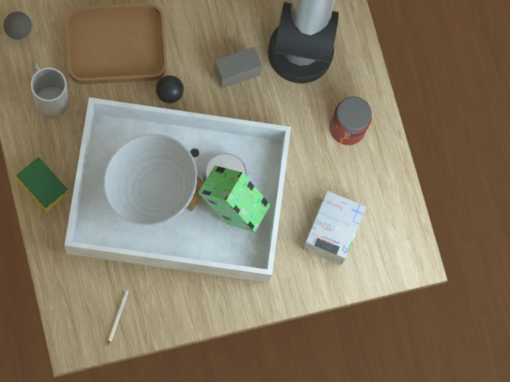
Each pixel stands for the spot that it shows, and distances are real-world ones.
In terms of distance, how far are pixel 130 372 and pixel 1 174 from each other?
59.6 cm

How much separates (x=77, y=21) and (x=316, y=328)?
3.666ft

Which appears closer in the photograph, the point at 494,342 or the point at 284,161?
the point at 284,161

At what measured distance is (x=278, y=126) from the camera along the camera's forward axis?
10.026 ft

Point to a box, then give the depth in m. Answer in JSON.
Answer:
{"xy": [334, 228], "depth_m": 3.022}

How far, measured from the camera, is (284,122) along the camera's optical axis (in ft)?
10.29

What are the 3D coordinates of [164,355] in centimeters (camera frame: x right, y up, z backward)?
(-22.3, -40.5, -382.7)

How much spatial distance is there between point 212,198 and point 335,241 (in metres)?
0.26

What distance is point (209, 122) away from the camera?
307.1cm

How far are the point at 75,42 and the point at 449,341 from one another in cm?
131.6

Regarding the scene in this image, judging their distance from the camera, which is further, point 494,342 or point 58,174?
point 494,342

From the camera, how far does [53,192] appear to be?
3.03 meters

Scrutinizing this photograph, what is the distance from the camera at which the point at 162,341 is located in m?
3.01

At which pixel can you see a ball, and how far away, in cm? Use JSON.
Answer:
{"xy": [170, 89], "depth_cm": 308.0}

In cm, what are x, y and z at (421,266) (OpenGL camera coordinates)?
(33.1, -14.9, -308.4)

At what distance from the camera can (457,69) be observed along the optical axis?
4072 millimetres

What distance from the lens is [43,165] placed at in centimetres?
304.3

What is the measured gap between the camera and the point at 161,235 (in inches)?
120.37
